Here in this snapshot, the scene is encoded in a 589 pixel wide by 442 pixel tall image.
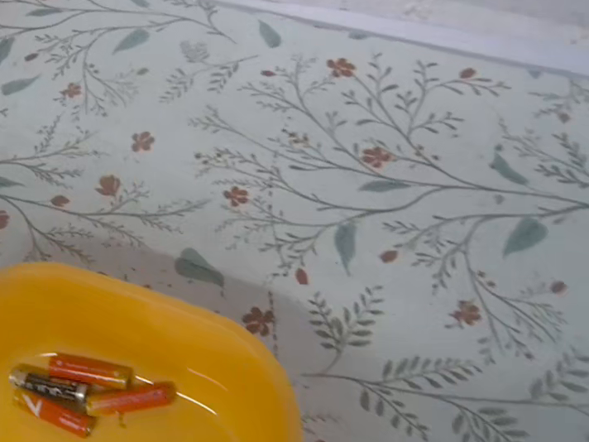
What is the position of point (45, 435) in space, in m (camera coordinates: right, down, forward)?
(-0.122, 0.100, 0.250)

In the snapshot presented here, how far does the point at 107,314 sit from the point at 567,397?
0.23 meters

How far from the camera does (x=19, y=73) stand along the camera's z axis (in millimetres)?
392

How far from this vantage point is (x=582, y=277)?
36.4 cm

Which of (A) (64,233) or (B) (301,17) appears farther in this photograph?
(B) (301,17)

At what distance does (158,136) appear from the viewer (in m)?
0.38

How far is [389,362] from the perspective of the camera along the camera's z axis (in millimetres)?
313

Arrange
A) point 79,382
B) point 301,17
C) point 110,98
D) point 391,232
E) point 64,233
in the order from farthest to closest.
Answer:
1. point 301,17
2. point 110,98
3. point 391,232
4. point 64,233
5. point 79,382

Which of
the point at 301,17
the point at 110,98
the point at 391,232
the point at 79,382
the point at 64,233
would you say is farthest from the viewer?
the point at 301,17

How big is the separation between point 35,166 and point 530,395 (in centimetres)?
30.5

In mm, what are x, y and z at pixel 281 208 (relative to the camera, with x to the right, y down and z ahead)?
(-10, -6, 360)

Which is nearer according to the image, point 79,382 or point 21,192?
point 79,382

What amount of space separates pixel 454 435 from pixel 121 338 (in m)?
0.17

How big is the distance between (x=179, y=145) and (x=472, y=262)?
18.5 cm

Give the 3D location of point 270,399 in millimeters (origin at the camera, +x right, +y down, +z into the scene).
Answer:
(-10, 68, 229)

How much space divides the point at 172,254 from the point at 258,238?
52mm

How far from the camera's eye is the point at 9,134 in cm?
35.9

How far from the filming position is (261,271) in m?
0.33

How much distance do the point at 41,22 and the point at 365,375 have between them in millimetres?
341

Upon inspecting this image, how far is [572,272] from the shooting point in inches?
14.35

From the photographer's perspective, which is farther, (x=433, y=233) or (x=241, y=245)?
(x=433, y=233)

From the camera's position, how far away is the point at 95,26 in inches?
16.94

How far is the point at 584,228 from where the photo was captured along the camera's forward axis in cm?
38.3
